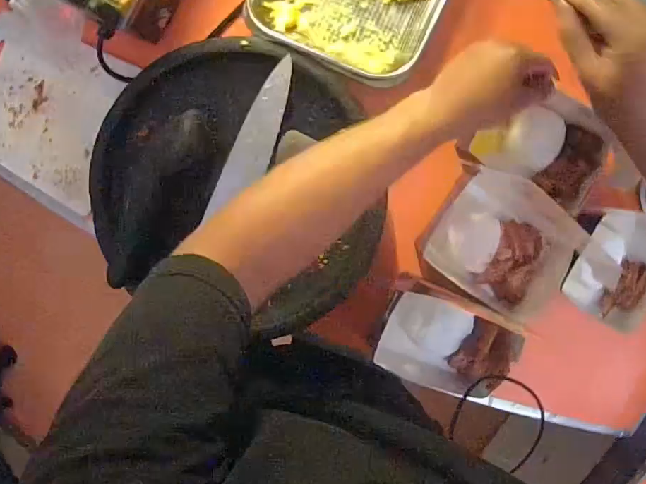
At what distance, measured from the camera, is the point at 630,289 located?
537 millimetres

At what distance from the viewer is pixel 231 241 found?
11.97 inches

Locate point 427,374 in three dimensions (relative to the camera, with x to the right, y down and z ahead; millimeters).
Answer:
(140, 184, 563)

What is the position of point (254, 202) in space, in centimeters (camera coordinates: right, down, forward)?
(-4.8, -2.7, 30.4)

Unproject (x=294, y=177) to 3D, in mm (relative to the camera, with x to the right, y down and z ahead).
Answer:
(-20, -46, 308)

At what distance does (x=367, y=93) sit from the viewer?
0.463 m

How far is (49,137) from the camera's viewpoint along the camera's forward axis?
49.4 centimetres

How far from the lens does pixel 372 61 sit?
48.7 cm

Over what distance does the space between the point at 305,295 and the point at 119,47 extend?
0.368 meters

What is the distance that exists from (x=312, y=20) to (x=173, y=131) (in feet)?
0.710

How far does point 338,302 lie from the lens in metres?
0.502

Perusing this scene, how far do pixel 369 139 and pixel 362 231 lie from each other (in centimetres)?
18.0

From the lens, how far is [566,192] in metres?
0.504

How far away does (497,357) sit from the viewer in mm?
527

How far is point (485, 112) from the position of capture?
342 mm
